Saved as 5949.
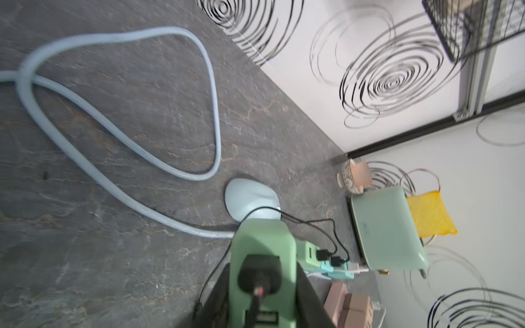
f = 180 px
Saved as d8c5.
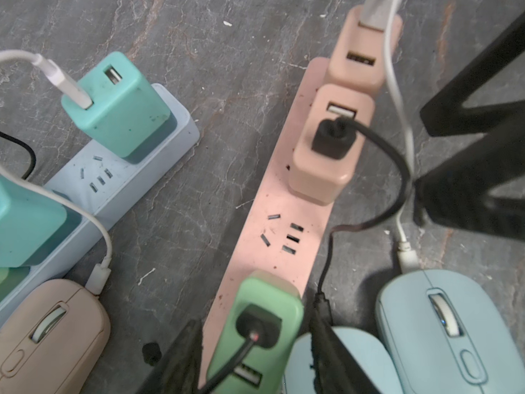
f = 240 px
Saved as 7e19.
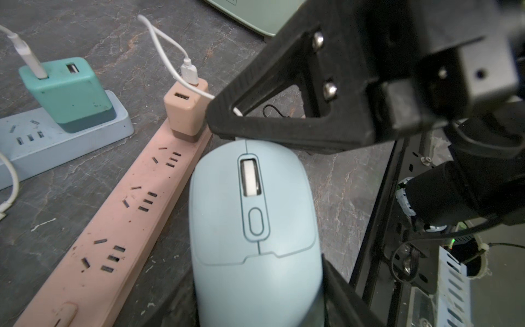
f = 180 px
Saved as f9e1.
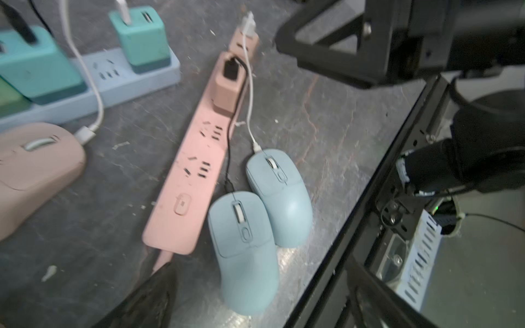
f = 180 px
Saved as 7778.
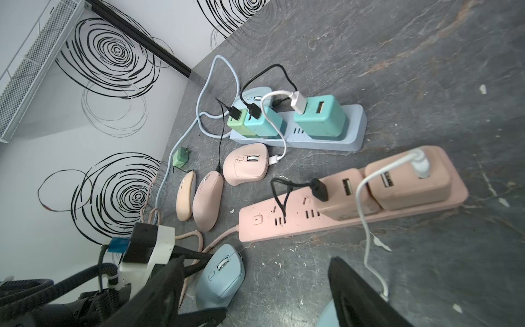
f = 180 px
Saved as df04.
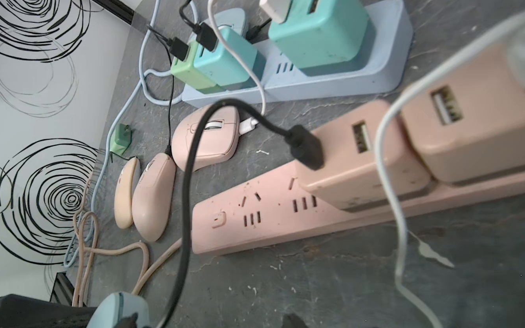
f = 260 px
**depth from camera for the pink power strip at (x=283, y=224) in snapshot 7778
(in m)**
0.214

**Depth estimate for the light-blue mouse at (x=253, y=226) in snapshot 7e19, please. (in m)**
0.070

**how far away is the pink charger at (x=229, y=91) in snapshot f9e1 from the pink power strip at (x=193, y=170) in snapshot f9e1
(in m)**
0.081

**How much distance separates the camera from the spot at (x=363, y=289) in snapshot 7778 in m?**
0.070

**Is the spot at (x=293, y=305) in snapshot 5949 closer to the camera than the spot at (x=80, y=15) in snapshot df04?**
yes

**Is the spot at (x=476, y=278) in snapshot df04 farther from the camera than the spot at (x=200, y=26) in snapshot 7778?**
no

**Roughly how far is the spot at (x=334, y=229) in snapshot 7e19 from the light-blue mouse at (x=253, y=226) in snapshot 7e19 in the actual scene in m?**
0.179

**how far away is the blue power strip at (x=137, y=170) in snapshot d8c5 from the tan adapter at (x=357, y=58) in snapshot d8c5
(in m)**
0.141

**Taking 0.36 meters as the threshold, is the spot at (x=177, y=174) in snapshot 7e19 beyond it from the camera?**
no

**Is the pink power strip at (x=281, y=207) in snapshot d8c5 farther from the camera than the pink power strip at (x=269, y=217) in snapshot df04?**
no

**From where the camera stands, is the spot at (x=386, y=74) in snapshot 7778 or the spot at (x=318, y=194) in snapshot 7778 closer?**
spot at (x=318, y=194) in snapshot 7778

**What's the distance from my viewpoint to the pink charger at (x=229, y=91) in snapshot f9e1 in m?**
0.177

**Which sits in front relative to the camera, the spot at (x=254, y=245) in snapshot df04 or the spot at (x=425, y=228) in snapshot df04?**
spot at (x=425, y=228) in snapshot df04

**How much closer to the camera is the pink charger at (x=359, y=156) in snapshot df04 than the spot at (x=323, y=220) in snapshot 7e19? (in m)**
0.112

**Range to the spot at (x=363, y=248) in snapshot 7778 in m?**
0.178

